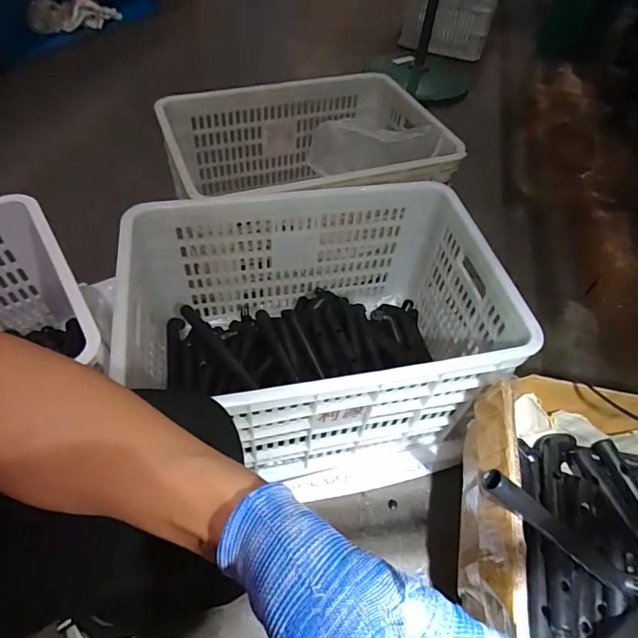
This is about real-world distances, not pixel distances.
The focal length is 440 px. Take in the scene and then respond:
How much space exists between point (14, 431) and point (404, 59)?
6.653 feet

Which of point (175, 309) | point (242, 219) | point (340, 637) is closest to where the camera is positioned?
point (340, 637)

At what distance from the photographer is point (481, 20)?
5.980 ft

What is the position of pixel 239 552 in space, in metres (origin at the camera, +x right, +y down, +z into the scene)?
(-0.035, 0.102, 0.192)

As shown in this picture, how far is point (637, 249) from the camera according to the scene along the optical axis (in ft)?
3.805

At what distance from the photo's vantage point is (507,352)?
0.560 meters

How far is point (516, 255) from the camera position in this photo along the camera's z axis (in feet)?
4.076

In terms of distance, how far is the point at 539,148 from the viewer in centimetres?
178.1

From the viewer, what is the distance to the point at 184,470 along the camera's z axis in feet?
0.710

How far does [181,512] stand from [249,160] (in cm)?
100.1

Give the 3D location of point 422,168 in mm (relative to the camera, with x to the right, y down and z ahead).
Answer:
(198, -288, 842)

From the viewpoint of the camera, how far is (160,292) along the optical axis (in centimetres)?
82.6

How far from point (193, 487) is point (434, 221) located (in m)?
0.705

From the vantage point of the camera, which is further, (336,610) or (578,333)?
(578,333)

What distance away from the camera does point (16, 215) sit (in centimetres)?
67.7

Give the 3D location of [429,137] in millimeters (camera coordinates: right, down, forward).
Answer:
(222, -366, 883)

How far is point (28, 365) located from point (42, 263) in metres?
0.594

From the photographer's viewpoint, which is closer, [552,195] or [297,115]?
[297,115]

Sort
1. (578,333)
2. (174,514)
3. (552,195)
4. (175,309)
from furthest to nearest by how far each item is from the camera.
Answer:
(552,195), (578,333), (175,309), (174,514)

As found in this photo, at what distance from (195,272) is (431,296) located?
1.504ft

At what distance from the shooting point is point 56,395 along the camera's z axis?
0.249 metres

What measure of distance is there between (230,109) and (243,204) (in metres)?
0.381

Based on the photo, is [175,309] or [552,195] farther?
[552,195]
